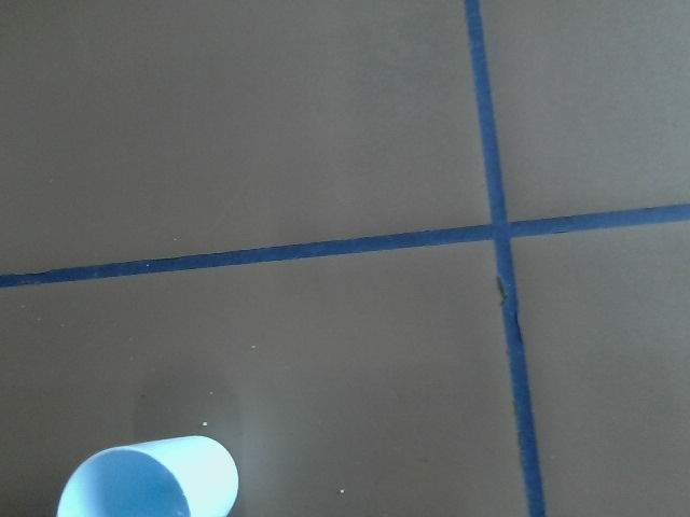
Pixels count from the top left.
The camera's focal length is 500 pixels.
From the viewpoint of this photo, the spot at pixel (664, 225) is 30.6 cm away.
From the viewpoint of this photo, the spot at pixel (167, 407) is 34.2 cm away.
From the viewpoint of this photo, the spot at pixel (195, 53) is 37.5 cm away.
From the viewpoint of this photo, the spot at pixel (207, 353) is 34.2 cm away.
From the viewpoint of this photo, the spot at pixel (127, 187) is 36.9 cm away.
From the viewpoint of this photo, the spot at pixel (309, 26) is 36.2 cm away.
